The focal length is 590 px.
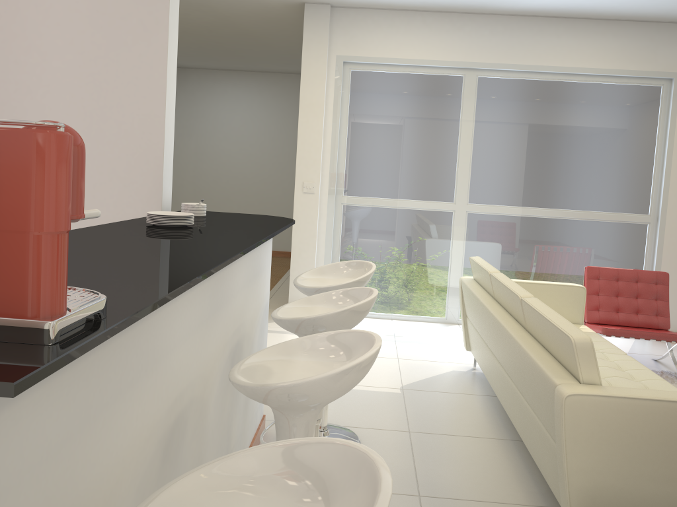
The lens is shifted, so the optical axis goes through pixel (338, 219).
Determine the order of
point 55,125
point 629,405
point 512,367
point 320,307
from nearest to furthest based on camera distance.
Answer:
1. point 55,125
2. point 629,405
3. point 320,307
4. point 512,367

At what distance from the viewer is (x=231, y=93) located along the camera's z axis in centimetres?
1016

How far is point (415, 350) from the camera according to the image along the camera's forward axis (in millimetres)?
5106

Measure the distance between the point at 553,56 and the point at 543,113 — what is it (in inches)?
22.4

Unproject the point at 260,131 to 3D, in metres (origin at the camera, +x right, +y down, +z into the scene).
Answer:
(-1.36, -1.52, 10.18)

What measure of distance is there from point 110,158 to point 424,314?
388cm

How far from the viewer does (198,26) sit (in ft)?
23.5

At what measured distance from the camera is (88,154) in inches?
129

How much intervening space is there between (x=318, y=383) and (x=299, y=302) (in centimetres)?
111

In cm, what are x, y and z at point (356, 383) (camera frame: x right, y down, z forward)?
(5, 45, 161)

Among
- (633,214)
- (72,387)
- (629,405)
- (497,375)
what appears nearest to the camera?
(72,387)

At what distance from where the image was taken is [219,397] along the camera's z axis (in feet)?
7.31

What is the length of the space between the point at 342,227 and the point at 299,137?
3.40ft

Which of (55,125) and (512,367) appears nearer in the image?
(55,125)

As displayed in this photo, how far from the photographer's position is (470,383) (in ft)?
14.3

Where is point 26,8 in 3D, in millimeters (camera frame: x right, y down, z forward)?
(-1723, -1164, 3228)

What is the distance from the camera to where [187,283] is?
1377 millimetres

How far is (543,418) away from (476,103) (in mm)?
4052

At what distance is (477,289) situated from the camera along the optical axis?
13.6ft

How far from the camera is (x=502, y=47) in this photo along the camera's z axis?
5.88m

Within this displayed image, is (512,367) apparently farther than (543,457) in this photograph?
Yes

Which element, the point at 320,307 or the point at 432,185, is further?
the point at 432,185

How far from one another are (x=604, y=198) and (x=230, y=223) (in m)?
4.47
